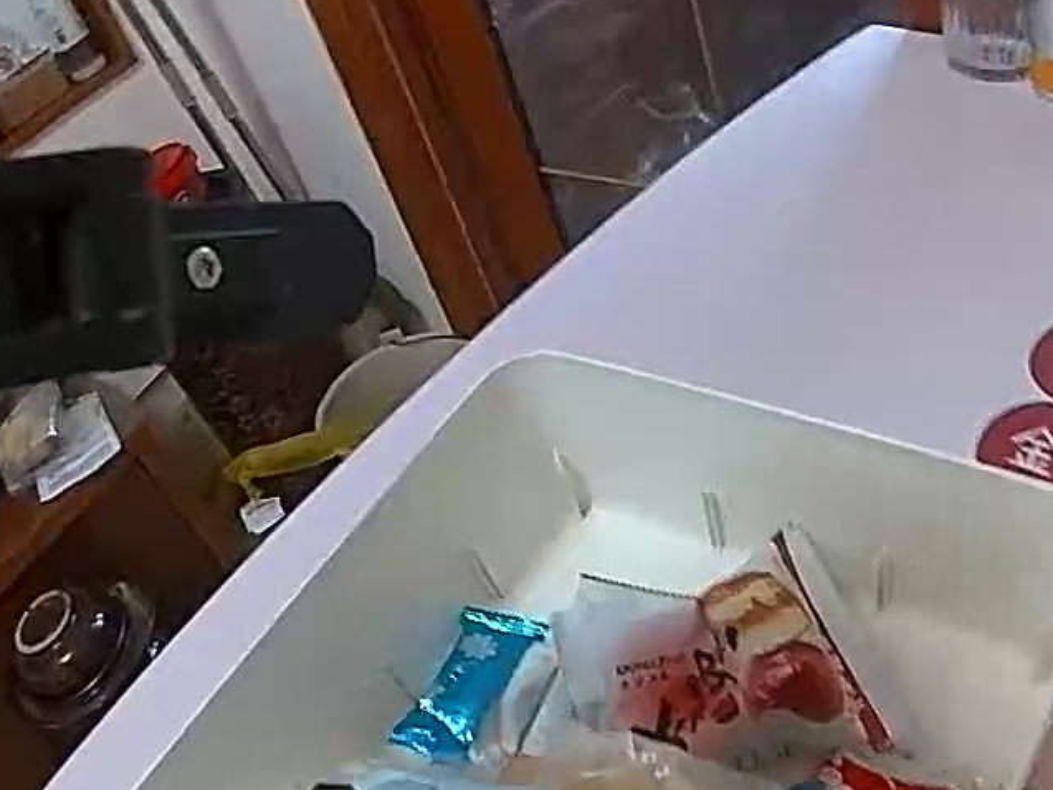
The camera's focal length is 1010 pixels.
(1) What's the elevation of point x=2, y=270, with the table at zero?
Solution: 30.4 centimetres
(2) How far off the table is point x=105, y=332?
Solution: 29.4 centimetres
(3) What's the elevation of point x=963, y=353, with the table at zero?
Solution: 0.0 centimetres
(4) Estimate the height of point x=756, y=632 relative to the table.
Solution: 5.8 centimetres
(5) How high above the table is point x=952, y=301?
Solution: 0.0 centimetres
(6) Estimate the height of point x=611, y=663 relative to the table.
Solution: 4.9 centimetres
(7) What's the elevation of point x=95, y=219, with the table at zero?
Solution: 30.4 centimetres
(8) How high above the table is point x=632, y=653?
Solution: 5.0 centimetres
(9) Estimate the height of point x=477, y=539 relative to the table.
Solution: 3.8 centimetres
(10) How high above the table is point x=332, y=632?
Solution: 6.4 centimetres
